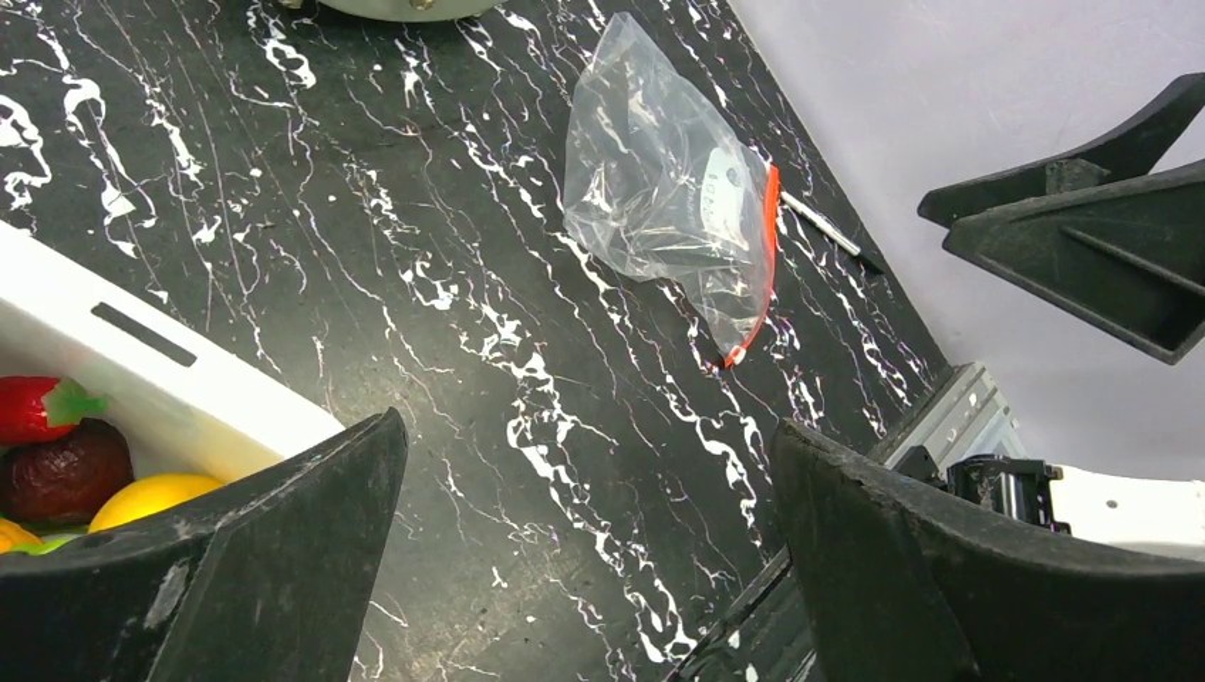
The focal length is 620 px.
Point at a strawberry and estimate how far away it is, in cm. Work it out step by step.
Location: (36, 405)
Opposite edges: (52, 377), (52, 441)
Span in the image = 441 - 377 = 64 px
Actual span ≈ 2.8 cm
Depth = focal length * actual span / span in the image = 620 * 2.8 / 64 = 27.1 cm
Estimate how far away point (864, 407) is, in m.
0.633
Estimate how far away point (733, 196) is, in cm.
63.3
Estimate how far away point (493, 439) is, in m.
0.428
